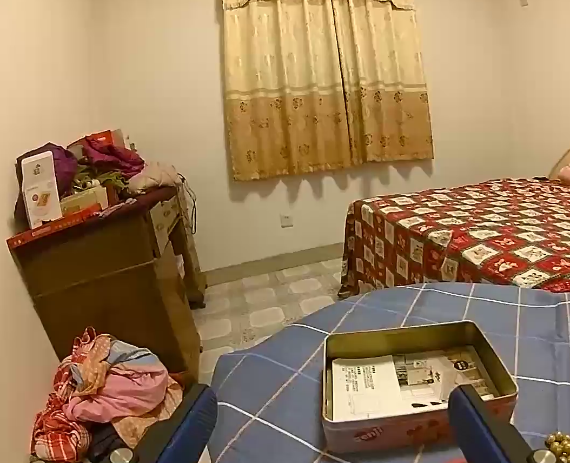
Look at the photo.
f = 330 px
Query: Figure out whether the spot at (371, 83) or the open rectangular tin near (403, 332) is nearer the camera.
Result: open rectangular tin near (403, 332)
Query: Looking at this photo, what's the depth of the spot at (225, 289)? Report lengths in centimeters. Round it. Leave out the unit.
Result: 230
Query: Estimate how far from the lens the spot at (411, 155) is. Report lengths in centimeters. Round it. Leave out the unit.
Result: 240
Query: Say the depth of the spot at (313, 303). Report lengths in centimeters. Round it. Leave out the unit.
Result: 189
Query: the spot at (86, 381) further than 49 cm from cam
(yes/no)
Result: Yes
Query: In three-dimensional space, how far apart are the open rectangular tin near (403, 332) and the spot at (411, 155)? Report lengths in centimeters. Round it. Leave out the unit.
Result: 228
